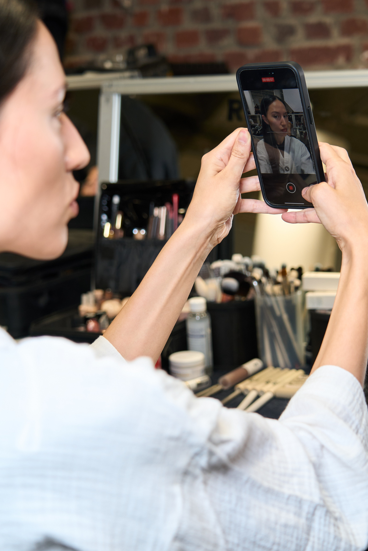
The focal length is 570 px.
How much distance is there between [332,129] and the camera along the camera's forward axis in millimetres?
1156

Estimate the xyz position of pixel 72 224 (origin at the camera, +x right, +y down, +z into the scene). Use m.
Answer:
(-0.33, -0.15, 1.66)

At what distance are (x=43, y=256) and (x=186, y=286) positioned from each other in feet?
0.68

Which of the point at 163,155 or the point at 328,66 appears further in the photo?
the point at 328,66

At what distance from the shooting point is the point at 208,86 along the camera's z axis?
127 centimetres

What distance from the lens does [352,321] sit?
1.53 ft

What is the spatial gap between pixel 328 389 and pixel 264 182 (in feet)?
1.23

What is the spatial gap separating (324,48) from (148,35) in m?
0.70

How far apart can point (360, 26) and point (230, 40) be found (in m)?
0.47

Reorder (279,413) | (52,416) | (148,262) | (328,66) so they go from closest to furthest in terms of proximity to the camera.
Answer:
(52,416) < (279,413) < (148,262) < (328,66)

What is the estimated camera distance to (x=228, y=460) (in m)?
0.37

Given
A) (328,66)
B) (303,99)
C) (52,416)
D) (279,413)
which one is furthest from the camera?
(328,66)

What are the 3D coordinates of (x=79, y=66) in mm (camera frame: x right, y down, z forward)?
(-425, -852, 2346)

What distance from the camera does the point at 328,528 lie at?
40 centimetres

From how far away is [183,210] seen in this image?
1.22 meters

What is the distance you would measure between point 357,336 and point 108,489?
0.79 ft

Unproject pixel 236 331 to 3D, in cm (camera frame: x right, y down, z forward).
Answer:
(10, 11, 107)

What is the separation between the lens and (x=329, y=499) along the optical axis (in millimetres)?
413

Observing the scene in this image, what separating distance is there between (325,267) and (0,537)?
910mm

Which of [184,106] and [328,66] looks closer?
[184,106]

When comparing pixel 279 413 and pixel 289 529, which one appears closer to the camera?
pixel 289 529

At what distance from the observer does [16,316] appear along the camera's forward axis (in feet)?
4.26

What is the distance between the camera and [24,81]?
420 mm
